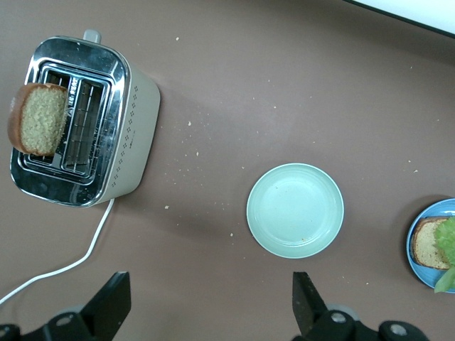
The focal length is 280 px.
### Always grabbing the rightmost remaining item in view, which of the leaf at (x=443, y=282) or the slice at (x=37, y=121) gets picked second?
the slice

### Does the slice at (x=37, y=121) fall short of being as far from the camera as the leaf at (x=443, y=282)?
yes

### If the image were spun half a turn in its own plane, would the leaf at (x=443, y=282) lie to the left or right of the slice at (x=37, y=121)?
left

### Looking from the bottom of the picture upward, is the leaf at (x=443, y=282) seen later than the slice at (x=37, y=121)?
no

